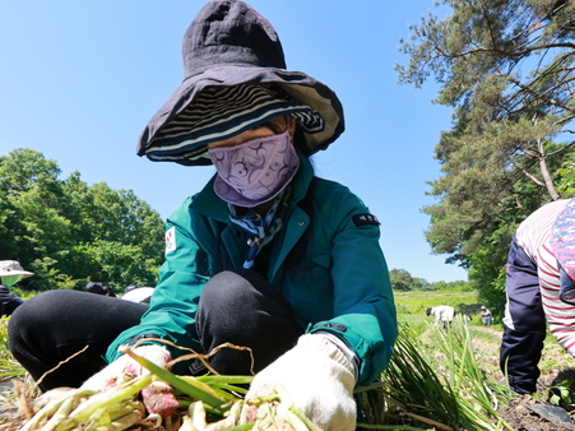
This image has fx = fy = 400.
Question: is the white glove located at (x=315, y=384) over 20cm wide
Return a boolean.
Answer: false

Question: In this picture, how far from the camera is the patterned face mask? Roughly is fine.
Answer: around 73cm

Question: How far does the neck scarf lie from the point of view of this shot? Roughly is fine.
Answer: around 76cm

